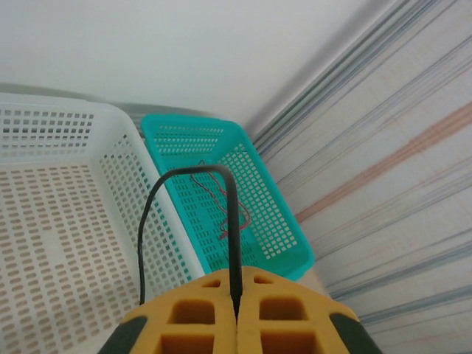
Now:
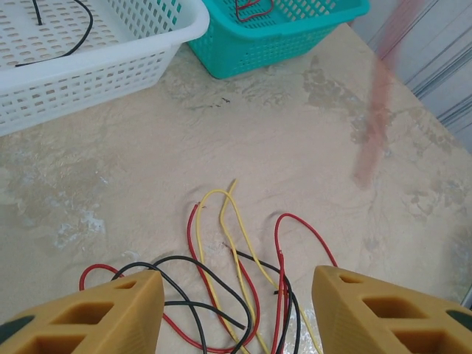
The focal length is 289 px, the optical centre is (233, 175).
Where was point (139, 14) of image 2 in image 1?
[152, 256]
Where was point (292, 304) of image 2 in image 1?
out of view
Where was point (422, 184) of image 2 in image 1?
out of view
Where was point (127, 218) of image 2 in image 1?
out of view
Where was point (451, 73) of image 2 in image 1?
[360, 292]
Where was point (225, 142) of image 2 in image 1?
out of view
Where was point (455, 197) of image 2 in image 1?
out of view
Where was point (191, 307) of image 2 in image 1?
out of view
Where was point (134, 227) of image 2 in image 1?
out of view
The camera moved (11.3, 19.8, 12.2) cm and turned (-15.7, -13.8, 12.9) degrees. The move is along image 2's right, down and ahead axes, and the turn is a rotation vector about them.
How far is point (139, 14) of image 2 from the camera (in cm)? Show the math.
Same point in image 1: (152, 256)
Lens distortion: small
Without the rotation = (152, 256) rotated by (15.7, 13.8, -12.9) degrees = (235, 181)
Disparity in y = 181 − 14 = 167 px
Pixels from centre = 181 − 175 = 6 px
Depth = (focal length × move down − pixels from centre × move ahead) / disparity = (289 × 19.8 − 6 × 12.2) / 167 = (5722.2 − 73.2) / 167 = 5649 / 167 = 33.8 cm
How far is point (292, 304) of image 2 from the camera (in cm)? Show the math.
Same point in image 1: out of view, so can't triangulate
Depth by eye ≈ 28.4 cm
